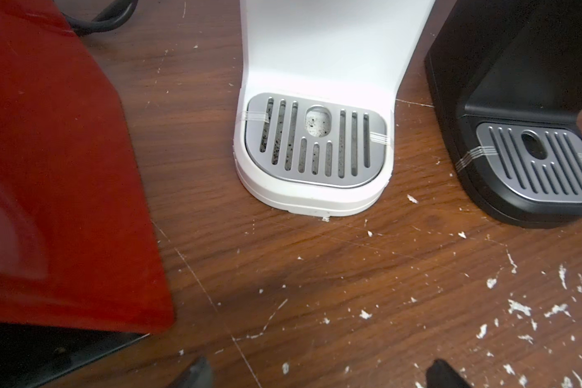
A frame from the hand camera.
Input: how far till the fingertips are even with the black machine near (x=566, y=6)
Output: 13.9 cm
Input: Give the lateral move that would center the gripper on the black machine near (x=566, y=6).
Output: right 15.3 cm
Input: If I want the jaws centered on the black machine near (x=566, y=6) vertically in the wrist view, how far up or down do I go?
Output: up 10.9 cm
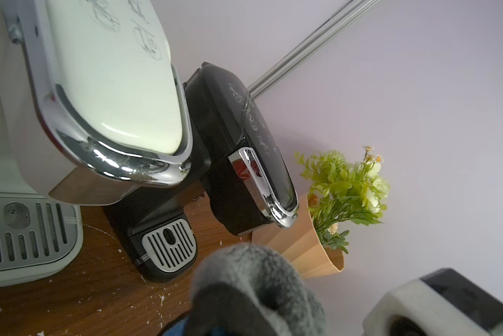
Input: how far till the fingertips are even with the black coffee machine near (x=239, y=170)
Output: 18.0 cm
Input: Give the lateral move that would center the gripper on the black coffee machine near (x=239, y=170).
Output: left 1.9 cm
